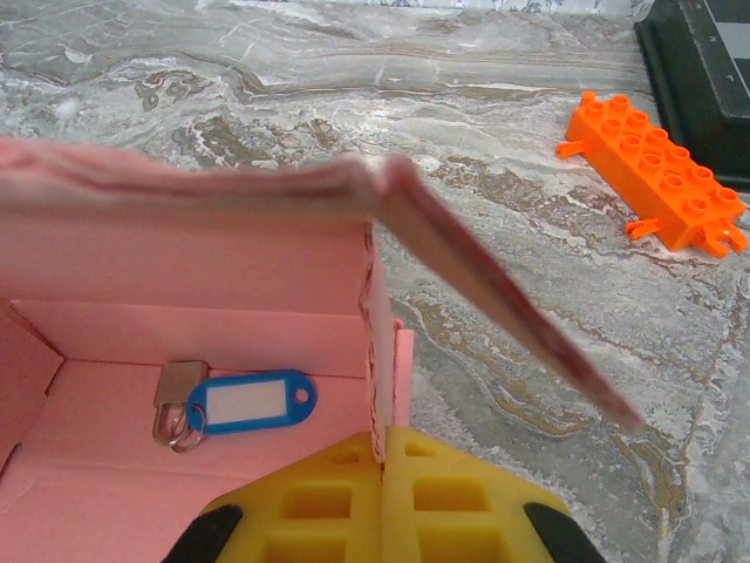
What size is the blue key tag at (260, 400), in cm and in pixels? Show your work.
Actual size ~ 4.8 cm
Opposite edges: (185, 409), (315, 394)
Size in the image = sqrt((315 - 185)**2 + (409 - 394)**2) = 131 px
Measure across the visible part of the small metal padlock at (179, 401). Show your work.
Actual size ~ 3.2 cm
Opposite edges: (176, 450), (182, 361)
Size in the image = sqrt((182 - 176)**2 + (450 - 361)**2) = 89 px
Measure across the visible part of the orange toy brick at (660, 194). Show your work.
Actual size ~ 10.9 cm
Opposite edges: (572, 117), (727, 253)
Size in the image = sqrt((727 - 572)**2 + (253 - 117)**2) = 206 px
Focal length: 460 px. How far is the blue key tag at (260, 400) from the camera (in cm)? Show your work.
Distance = focal length * actual size / size in the image = 460 * 4.8 / 131 = 16.9 cm
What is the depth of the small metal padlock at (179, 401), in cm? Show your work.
Distance = focal length * actual size / size in the image = 460 * 3.2 / 89 = 16.5 cm
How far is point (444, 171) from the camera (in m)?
0.26
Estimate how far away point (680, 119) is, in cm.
26.2
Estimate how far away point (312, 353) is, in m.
0.15
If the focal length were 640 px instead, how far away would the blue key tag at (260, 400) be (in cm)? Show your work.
Distance = focal length * actual size / size in the image = 640 * 4.8 / 131 = 23.5 cm
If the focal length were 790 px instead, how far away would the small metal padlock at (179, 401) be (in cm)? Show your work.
Distance = focal length * actual size / size in the image = 790 * 3.2 / 89 = 28.4 cm
